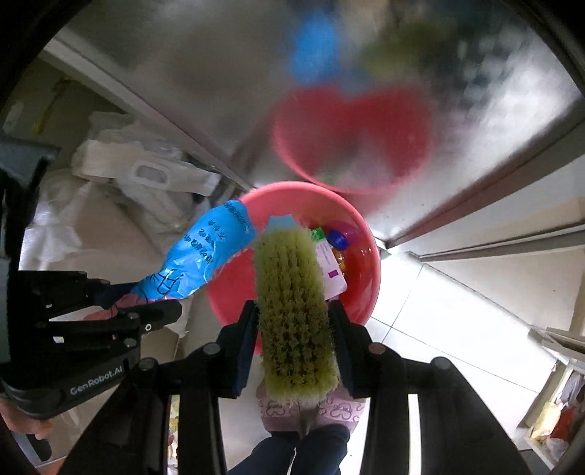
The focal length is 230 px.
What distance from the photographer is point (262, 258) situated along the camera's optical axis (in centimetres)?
12.6

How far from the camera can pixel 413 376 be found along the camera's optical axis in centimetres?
6.3

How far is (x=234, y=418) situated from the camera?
457 millimetres

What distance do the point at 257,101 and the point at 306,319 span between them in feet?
0.42

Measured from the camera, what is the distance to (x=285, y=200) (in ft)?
0.77

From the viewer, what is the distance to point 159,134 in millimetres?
218

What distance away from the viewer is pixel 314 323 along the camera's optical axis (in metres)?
0.10

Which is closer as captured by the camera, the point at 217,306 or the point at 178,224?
the point at 217,306

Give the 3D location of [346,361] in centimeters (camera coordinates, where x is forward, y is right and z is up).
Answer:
(7.6, 2.0, -4.4)

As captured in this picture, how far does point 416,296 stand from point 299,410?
34.9cm

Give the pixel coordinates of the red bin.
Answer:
[362,292]

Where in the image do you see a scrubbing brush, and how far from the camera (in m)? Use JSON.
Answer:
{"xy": [293, 303], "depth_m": 0.110}

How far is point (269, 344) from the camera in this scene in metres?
0.10

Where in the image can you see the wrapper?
(205, 256)

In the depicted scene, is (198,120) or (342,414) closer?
(198,120)

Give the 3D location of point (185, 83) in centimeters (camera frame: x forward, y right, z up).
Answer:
(10.5, -7.4, 11.1)

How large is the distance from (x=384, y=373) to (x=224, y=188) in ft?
1.23

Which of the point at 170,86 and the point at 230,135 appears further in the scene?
the point at 230,135

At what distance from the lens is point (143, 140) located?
0.21 m

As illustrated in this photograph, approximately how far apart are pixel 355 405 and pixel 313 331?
16.51 inches
